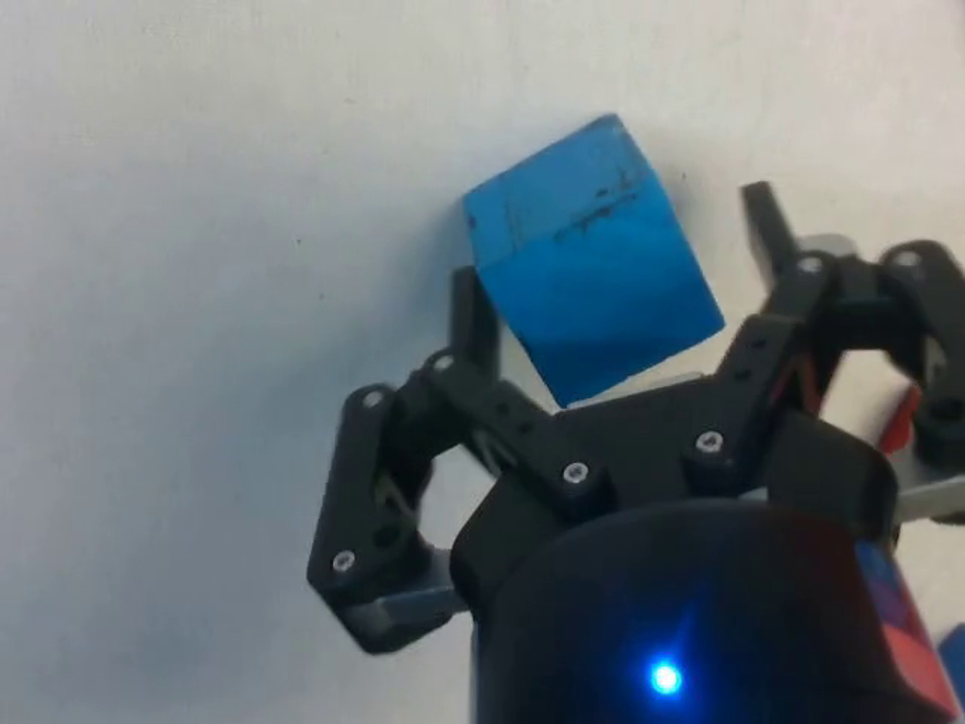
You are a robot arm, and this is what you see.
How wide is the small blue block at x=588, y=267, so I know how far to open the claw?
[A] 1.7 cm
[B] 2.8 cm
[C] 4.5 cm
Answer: [C]
